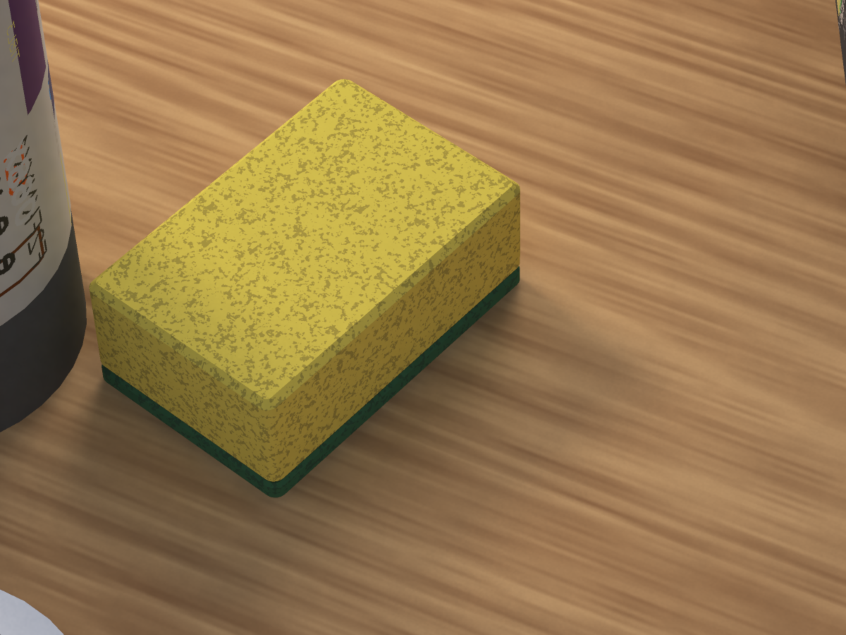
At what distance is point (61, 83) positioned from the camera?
92.0 cm

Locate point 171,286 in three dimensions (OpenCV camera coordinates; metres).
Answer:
(-0.065, -0.008, 0.816)

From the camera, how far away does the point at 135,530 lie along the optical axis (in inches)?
32.07

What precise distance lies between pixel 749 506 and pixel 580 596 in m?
0.053

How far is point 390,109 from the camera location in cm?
85.6

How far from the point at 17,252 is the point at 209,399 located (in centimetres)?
6.2

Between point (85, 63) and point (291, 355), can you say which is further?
point (85, 63)

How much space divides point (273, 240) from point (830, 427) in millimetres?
155

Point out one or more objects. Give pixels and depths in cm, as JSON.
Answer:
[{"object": "sponge", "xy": [307, 285], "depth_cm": 81.5}]

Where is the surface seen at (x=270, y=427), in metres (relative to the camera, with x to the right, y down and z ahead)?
(-0.039, 0.028, 0.797)

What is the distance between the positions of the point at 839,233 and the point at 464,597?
162 mm

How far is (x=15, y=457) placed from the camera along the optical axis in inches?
32.71

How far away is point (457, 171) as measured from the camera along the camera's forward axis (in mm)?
840

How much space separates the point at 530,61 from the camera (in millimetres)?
922

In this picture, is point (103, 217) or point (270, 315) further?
point (103, 217)

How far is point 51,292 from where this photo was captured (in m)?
0.822

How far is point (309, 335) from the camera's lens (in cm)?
80.4
